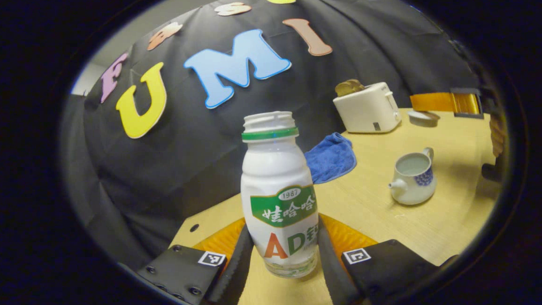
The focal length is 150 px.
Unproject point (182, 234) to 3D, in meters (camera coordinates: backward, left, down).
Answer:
(-0.487, 0.404, 0.414)

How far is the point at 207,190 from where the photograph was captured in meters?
0.59

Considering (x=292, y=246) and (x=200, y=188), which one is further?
(x=200, y=188)

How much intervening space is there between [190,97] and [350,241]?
2.116 feet

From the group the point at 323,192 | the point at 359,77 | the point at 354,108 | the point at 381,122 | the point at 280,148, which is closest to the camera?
the point at 280,148

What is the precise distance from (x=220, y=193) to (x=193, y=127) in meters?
0.33

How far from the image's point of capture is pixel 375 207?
199 mm

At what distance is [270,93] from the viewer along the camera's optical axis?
0.53m

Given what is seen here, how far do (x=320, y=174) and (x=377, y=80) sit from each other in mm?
692

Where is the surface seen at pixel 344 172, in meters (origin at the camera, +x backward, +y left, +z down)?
(-0.352, -0.189, 0.059)

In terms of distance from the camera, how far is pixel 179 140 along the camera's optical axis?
1.727ft

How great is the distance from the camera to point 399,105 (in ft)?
1.98

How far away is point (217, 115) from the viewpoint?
525 millimetres

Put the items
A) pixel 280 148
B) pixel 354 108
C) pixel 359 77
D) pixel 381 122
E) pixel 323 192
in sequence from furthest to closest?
pixel 359 77 > pixel 354 108 > pixel 381 122 > pixel 323 192 > pixel 280 148

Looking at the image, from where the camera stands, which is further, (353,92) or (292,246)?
(353,92)

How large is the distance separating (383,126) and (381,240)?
41.5cm

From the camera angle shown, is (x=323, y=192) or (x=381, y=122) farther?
(x=381, y=122)

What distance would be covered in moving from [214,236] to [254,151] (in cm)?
8.1

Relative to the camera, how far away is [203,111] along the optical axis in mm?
516

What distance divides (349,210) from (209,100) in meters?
0.58

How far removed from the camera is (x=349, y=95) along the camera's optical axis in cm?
44.4

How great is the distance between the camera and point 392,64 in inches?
21.50

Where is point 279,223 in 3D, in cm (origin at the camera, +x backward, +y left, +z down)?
(-8.5, -0.5, 5.1)
